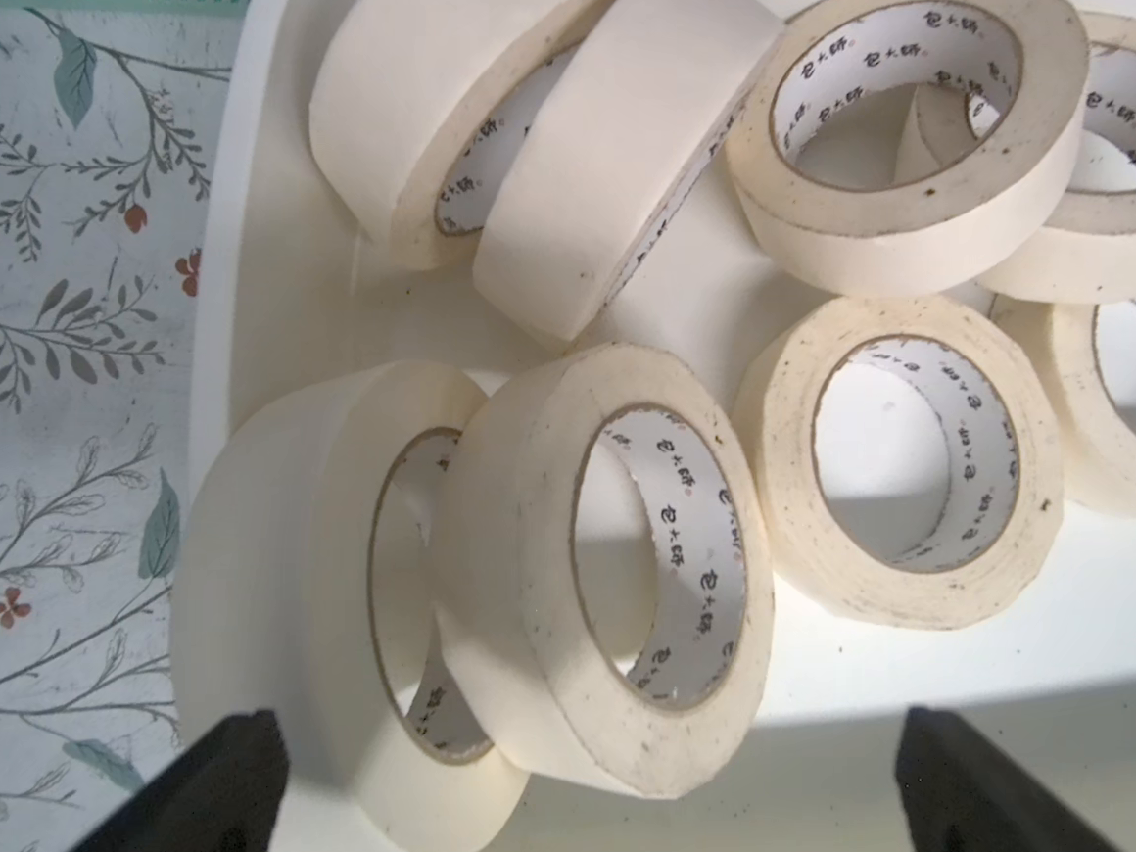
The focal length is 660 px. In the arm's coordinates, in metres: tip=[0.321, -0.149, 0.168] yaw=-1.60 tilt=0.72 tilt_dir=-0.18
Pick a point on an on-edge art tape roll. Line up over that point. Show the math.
On-edge art tape roll: at (305, 632)
Going straight down, the gripper lands at: (548, 673)
Gap right in the image ≈ -0.048 m
Gap up in the image ≈ 0.012 m
Image right, in the arm's axes = (cos(yaw), sin(yaw)) = (cos(-1.60), sin(-1.60)) = (-0.029, -1.000)
Image up, in the arm's axes = (-sin(yaw), cos(yaw)) = (1.000, -0.029)
Move = gap right × image right + gap up × image up = -0.048 × (-0.029, -1.000) + 0.012 × (1.000, -0.029) = (0.013, 0.048) m
New position = tip + move = (0.321, -0.149) + (0.013, 0.048) = (0.334, -0.101) m
Length of the move = √(0.013² + 0.048²) = 0.050 m
Lined up already (within 0.02 m)? 0.050 ≥ 0.02, so no
